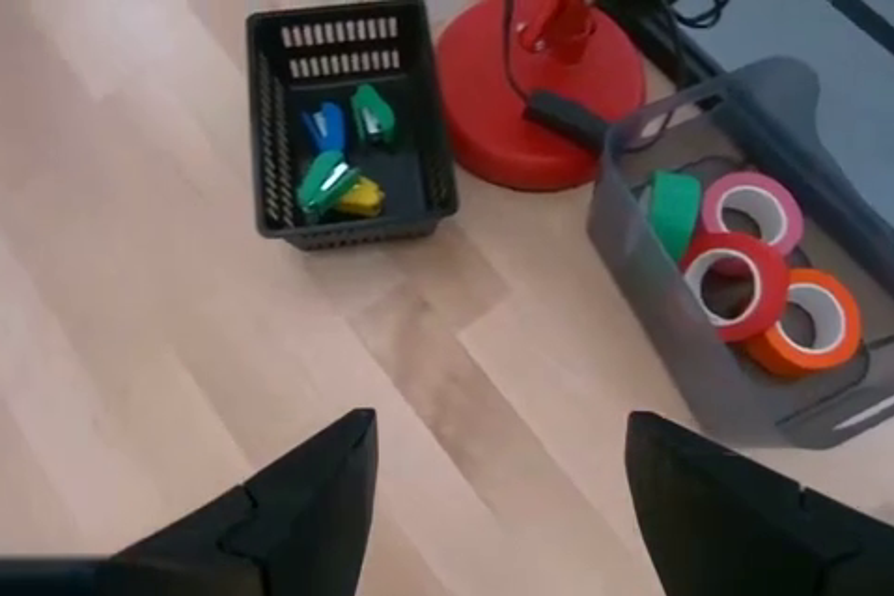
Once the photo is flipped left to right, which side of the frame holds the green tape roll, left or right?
left
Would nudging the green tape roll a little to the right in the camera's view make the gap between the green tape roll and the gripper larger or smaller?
larger
